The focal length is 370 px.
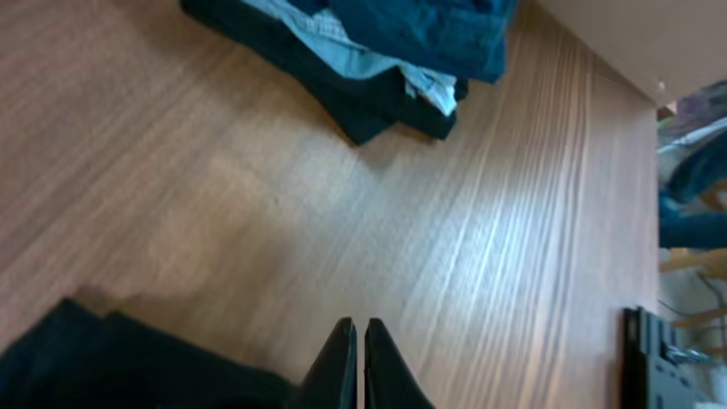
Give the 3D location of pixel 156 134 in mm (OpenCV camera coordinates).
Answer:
(-152, -52, 267)

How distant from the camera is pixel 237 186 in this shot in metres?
0.279

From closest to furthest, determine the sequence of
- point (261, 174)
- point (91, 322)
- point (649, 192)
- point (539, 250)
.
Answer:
point (91, 322), point (261, 174), point (539, 250), point (649, 192)

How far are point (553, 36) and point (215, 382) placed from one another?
1.974 ft

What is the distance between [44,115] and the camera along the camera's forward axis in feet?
0.796

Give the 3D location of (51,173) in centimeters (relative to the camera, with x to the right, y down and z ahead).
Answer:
(-20.0, -2.1, 23.4)

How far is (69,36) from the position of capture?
26.5 cm

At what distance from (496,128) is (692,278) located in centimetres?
238.7

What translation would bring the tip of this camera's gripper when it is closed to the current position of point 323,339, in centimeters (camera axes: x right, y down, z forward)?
(-2.9, 6.4, 17.3)

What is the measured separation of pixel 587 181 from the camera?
457 millimetres

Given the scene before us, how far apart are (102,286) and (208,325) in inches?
2.65

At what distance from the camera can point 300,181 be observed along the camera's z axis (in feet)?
0.987

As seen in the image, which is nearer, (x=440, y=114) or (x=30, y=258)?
(x=30, y=258)

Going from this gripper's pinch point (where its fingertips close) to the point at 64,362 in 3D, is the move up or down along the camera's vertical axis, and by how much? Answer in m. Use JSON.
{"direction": "down", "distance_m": 0.049}

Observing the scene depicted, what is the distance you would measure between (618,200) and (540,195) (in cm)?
14.3

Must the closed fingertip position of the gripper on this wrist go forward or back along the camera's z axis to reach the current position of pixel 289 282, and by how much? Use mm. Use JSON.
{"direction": "forward", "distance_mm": 176}

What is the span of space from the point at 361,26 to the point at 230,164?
0.476 feet

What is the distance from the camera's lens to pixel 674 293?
1931mm

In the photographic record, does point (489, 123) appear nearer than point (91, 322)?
No

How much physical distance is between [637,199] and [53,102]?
2.064 feet

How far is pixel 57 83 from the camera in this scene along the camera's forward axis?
0.252 m

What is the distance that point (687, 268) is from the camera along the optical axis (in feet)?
6.613

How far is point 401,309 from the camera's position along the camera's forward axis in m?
0.300

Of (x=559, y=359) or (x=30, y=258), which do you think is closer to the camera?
(x=30, y=258)

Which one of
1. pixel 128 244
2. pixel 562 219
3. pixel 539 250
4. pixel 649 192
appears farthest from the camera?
pixel 649 192

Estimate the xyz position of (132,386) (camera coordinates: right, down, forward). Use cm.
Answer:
(-12.6, 9.9, 19.9)

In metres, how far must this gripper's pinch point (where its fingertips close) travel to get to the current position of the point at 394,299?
0.211
